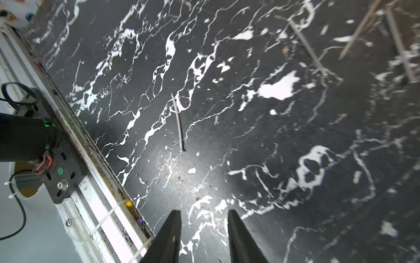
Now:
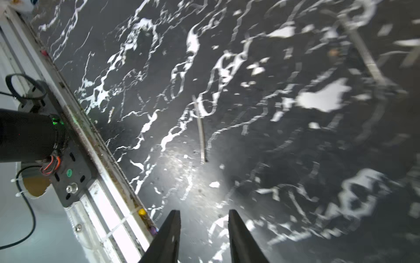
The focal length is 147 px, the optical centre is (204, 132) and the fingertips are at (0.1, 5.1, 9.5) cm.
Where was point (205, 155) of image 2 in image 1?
[183, 145]
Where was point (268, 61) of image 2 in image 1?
[233, 59]
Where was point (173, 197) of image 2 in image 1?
[156, 186]
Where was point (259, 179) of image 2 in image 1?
[229, 162]
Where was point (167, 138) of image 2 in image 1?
[149, 133]
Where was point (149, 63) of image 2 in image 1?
[132, 68]
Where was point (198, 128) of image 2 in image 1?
[176, 121]
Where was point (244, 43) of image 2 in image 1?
[214, 45]
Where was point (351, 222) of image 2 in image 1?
[306, 193]
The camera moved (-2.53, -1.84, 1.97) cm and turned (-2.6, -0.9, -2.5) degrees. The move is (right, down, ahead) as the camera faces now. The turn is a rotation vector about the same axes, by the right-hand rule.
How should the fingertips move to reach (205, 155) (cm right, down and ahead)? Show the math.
Match in image 1: (183, 145)
Lens distortion: small
Without the rotation = (183, 145) rotated by (2.6, 0.9, 2.5) degrees = (185, 137)
Disparity in x = 185 - 205 = -20 px
Pixels from centre = 185 - 204 = -19 px
Depth = (focal length * move right - pixels from centre * move ahead) / disparity = (147 * (-2.53) - (-19) * 1.97) / (-20) = (-371.91 - (-37.43)) / (-20) = -334.48 / (-20) = 16.7 cm
Right of the camera ~ 0.2 cm
Down from the camera ~ 2.4 cm
From the fingertips = (right, down, depth) - fingertips = (0.2, 2.4, 16.7) - (0.1, 5.1, 9.5) = (0.1, -2.7, 7.2) cm
Would the fingertips close on that exact spot? no
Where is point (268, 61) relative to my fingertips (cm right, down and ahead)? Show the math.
Match in image 1: (233, 59)
Lens distortion: small
Without the rotation = (233, 59) rotated by (2.6, 0.9, 2.5) degrees = (240, 52)
Disparity in x = 240 - 268 = -28 px
Pixels from centre = 240 - 204 = 36 px
Depth = (focal length * move right - pixels from centre * move ahead) / disparity = (147 * (-2.53) - 36 * 1.97) / (-28) = (-371.91 - 70.92) / (-28) = -442.83 / (-28) = 15.8 cm
Right of the camera ~ 6.9 cm
Down from the camera ~ -7.2 cm
From the fingertips = (right, down, depth) - fingertips = (6.9, -7.2, 15.8) - (0.1, 5.1, 9.5) = (6.8, -12.3, 6.3) cm
Would the fingertips close on that exact spot? no
